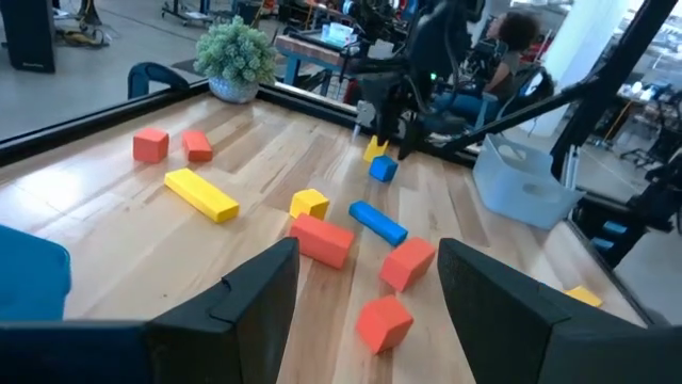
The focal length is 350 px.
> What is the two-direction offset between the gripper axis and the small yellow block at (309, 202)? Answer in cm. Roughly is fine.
5 cm to the left, 9 cm down
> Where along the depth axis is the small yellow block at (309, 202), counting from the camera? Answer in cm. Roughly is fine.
39 cm
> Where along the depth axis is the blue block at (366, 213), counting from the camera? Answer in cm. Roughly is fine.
43 cm
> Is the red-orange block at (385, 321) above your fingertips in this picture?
no
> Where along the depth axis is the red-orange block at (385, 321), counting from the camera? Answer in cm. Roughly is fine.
27 cm
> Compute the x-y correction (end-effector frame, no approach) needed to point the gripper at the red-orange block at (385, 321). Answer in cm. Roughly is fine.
2 cm to the right, 13 cm down
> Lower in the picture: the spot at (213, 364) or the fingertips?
the spot at (213, 364)
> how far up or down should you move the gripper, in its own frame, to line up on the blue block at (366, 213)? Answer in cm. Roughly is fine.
11 cm down
